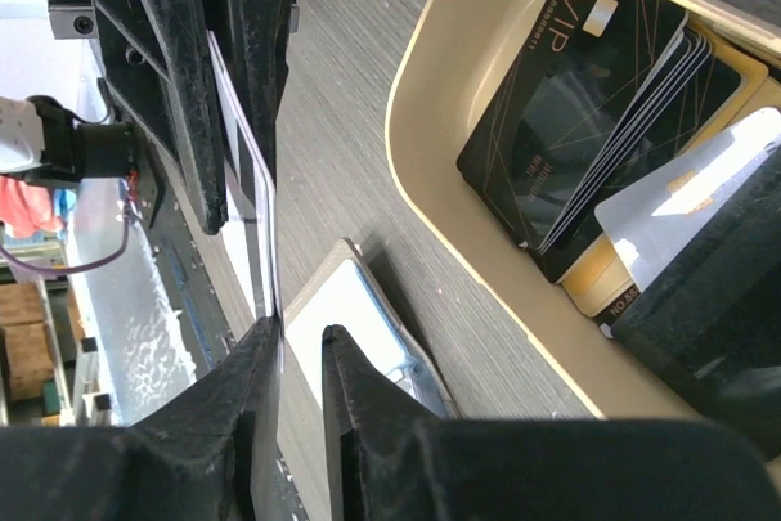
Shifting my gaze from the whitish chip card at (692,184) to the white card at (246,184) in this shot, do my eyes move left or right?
left

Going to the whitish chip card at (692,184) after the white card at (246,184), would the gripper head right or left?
right

